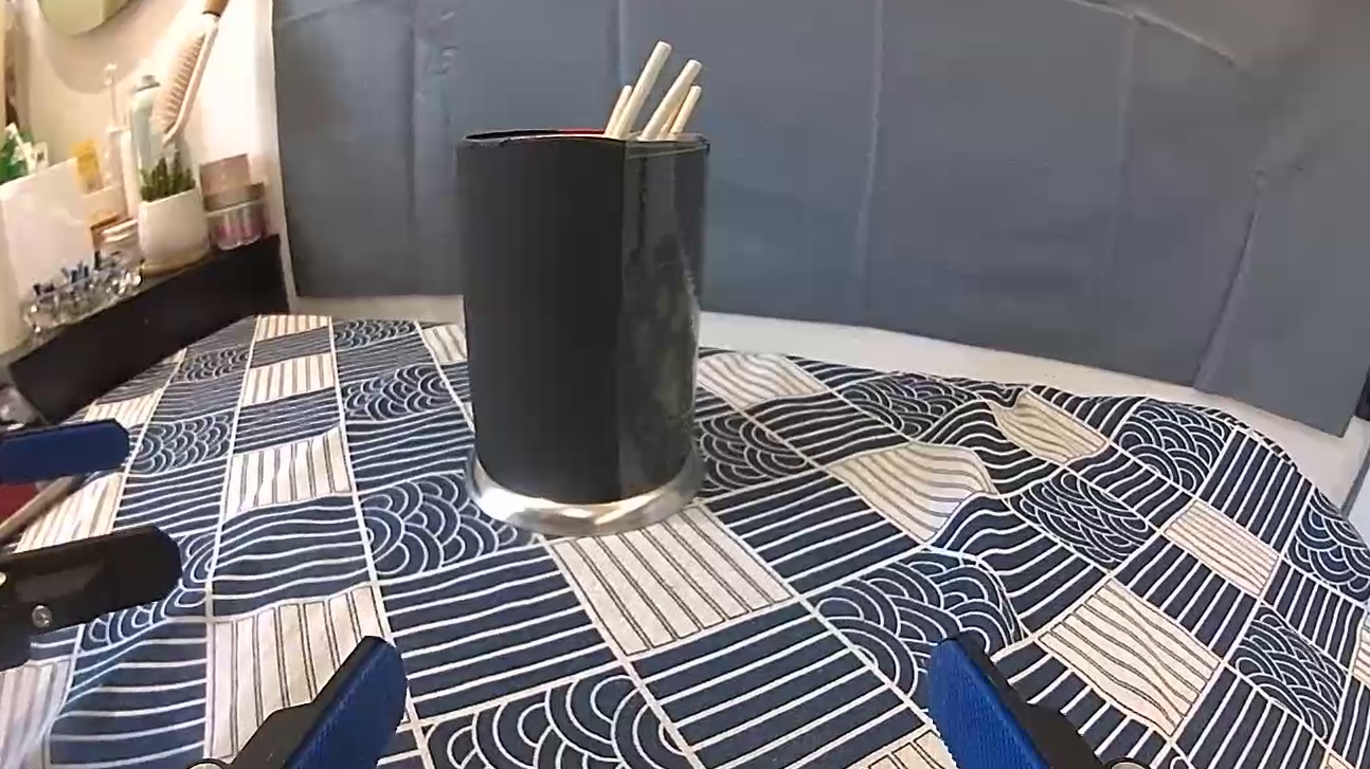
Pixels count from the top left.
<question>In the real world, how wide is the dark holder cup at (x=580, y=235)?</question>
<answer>96 millimetres</answer>
